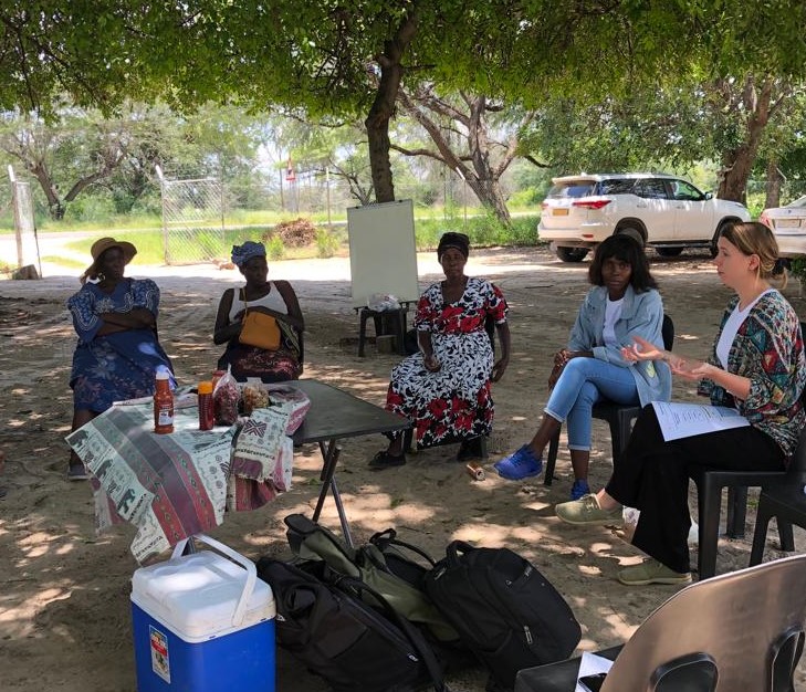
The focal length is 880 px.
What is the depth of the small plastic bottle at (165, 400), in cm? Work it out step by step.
Opposite edges: (163, 366), (162, 434)
True size ~ 25.0 cm
Size in pixels = sqrt((163 - 162)**2 + (434 - 366)**2) = 68 px
Depth = focal length * true size / size in pixels = 880 * 25.0 / 68 = 323.5 cm
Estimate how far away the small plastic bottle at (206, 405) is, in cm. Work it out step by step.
Opposite edges: (205, 380), (207, 430)
True size ~ 18.9 cm
Size in pixels = sqrt((207 - 205)**2 + (430 - 380)**2) = 50 px
Depth = focal length * true size / size in pixels = 880 * 18.9 / 50 = 332.6 cm
